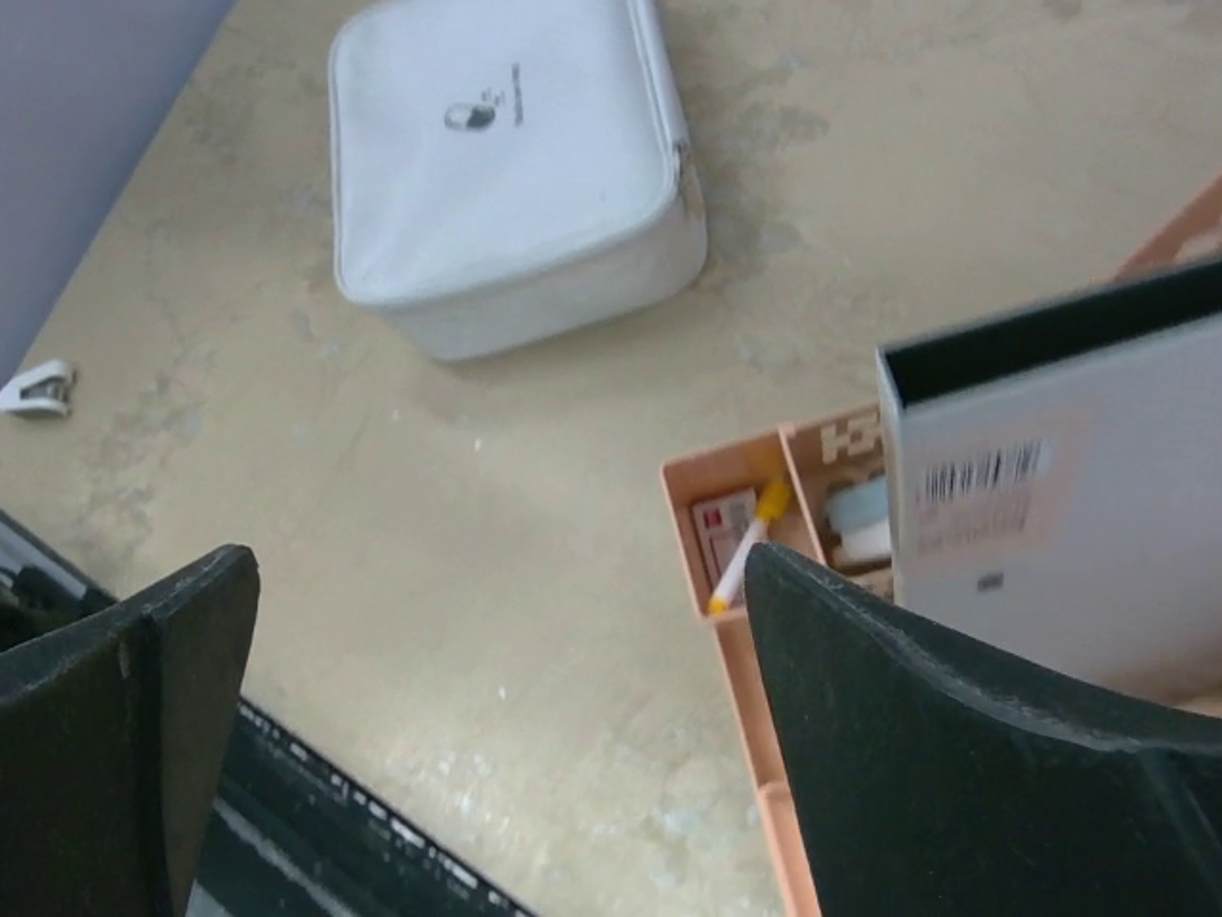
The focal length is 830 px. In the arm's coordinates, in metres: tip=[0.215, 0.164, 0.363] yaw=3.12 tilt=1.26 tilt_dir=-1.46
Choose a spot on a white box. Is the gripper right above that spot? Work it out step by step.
White box: pixel (520, 230)
Going straight down, the gripper lands at: (753, 697)
Error right in the image ≈ -0.097 m
Error up in the image ≈ 0.262 m
Image right, in the arm's axes = (cos(yaw), sin(yaw)) = (cos(3.12), sin(3.12)) = (-1.000, 0.022)
Image up, in the arm's axes = (-sin(yaw), cos(yaw)) = (-0.022, -1.000)
Move = error right * image right + error up * image up = -0.097 * (-1.000, 0.022) + 0.262 * (-0.022, -1.000) = (0.091, -0.264) m
New position = tip + move = (0.215, 0.164) + (0.091, -0.264) = (0.306, -0.100) m
Length of the move = sqrt(0.091^2 + (-0.264)^2) = 0.279 m
Lined up (within 0.02 m)? 0.279 >= 0.02, so no
